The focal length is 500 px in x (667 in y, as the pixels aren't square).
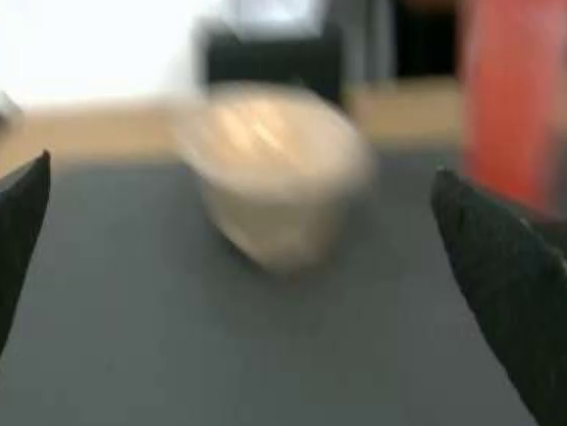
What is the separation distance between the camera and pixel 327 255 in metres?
0.414

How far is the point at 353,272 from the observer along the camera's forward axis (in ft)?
1.301

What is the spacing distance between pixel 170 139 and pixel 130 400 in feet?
1.259

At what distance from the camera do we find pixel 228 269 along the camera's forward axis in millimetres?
394

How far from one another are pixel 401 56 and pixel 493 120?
1.846m

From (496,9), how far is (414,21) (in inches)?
72.42

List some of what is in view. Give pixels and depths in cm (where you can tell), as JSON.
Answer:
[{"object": "red cup", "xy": [522, 30], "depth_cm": 38.8}, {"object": "beige bowl", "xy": [274, 169]}]

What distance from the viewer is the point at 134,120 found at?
2.282ft

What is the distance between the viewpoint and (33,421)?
26.6 centimetres

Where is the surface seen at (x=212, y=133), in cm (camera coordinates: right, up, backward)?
(-7.0, 5.8, -47.4)

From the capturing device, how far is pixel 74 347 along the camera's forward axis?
0.314 m

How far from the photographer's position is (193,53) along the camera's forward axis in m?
0.783

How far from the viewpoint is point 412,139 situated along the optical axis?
0.624 m

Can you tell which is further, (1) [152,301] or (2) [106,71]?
(2) [106,71]

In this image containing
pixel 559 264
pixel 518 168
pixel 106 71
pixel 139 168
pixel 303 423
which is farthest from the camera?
pixel 106 71

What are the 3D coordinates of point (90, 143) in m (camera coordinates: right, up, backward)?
(-0.255, 0.068, -0.618)

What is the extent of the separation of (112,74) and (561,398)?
778mm

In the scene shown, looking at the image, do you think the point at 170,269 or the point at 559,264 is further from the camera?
the point at 170,269
